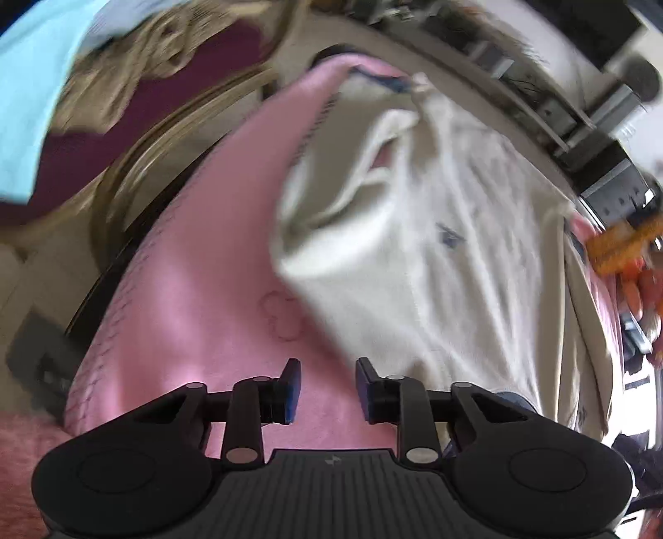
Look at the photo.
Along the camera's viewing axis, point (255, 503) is 45 millimeters out.
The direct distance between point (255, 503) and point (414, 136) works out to 376 millimeters.
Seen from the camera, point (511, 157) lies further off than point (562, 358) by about 141 millimeters.
